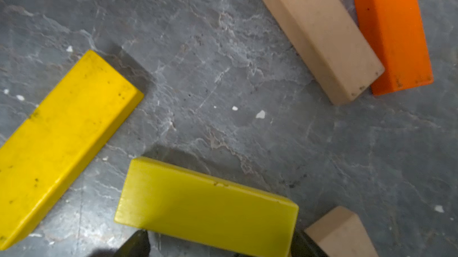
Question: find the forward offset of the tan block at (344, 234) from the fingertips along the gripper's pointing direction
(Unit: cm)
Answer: roughly 0.7 cm

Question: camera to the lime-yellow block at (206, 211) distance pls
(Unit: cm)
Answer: roughly 9.2 cm

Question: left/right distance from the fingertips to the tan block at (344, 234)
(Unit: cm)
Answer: right by 6.5 cm

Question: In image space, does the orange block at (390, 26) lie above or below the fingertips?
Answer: above

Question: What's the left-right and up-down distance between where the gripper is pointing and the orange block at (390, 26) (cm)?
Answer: right by 9.6 cm / up by 9.0 cm

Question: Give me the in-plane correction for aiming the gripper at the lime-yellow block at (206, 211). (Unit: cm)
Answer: left by 0.9 cm / up by 1.4 cm

